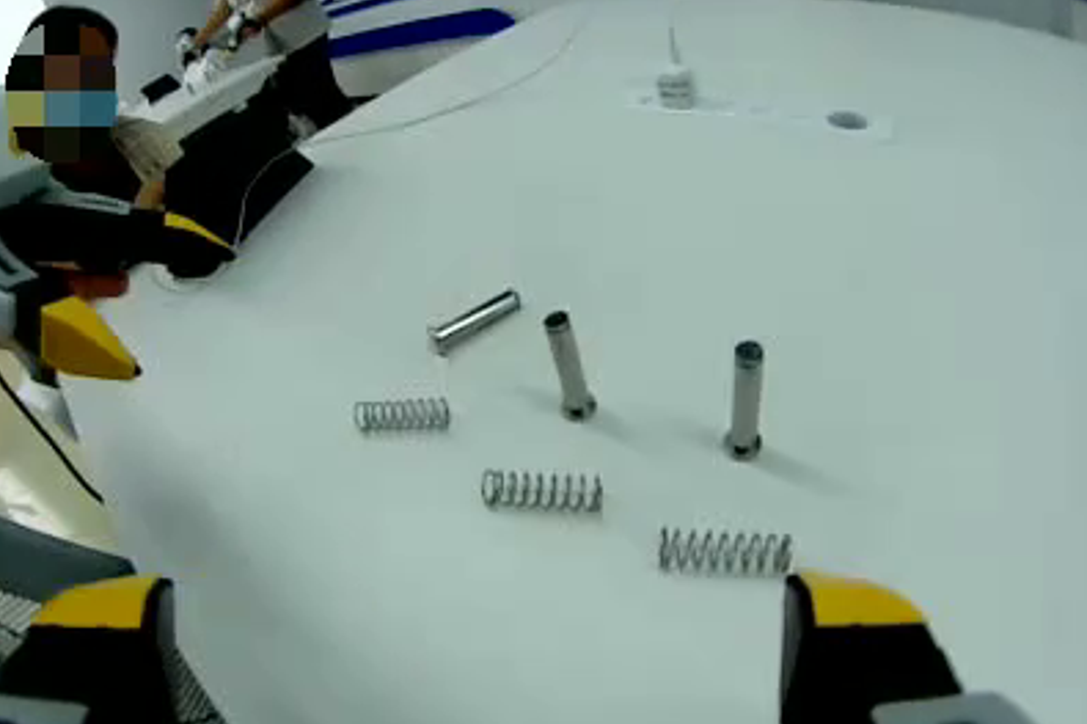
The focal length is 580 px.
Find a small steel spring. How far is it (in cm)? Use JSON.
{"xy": [554, 491], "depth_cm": 23.8}
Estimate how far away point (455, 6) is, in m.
2.806
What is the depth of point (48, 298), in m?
0.177
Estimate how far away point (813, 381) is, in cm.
24.3
